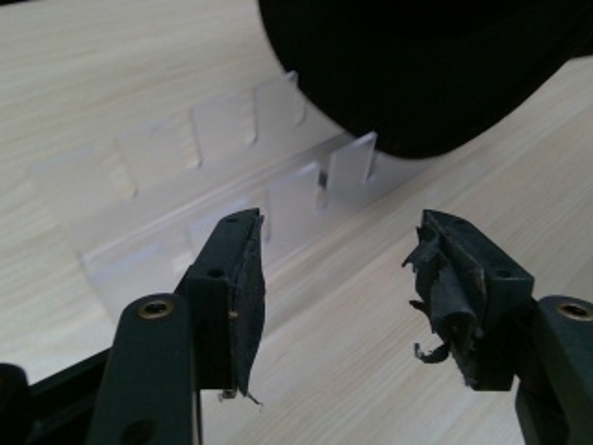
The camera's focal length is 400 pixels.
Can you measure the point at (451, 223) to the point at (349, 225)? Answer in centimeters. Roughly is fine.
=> Around 16 centimeters
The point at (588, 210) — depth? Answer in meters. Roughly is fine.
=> Around 0.28 meters
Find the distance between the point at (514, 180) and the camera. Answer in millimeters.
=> Around 297 millimeters
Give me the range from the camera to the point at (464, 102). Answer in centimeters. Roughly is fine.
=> Around 17 centimeters
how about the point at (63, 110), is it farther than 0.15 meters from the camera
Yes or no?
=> Yes
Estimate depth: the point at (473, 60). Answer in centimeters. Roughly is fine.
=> Around 17 centimeters
